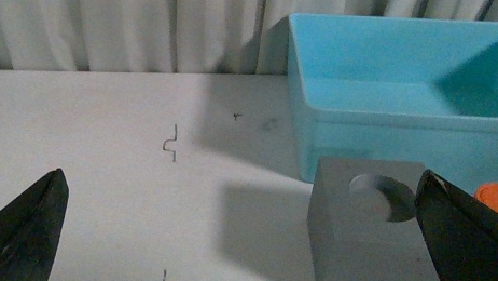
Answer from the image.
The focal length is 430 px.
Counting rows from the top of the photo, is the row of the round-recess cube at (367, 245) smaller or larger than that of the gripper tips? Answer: larger
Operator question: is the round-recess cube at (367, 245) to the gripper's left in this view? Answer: nope
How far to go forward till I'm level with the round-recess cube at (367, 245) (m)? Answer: 0.128
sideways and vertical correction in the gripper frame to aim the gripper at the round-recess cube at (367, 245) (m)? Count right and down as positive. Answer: (0.114, 0.181)
